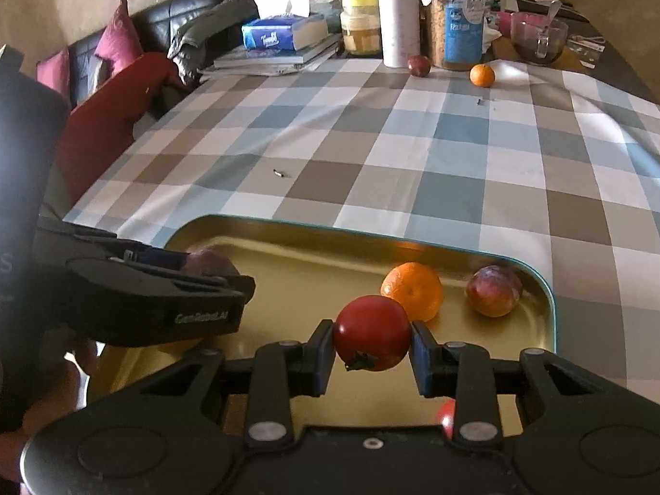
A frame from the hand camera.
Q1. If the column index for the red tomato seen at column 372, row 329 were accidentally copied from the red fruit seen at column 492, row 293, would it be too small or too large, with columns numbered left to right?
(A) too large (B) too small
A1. A

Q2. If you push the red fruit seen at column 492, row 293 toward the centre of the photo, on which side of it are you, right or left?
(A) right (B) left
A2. A

